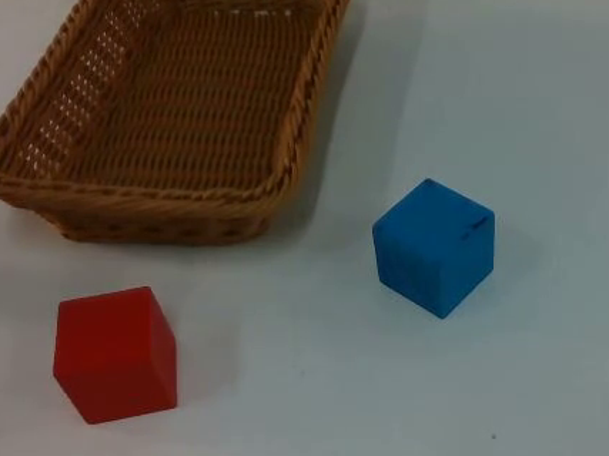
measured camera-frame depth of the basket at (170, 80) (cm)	64.2
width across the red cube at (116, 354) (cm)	6.8
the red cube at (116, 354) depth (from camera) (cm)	43.0
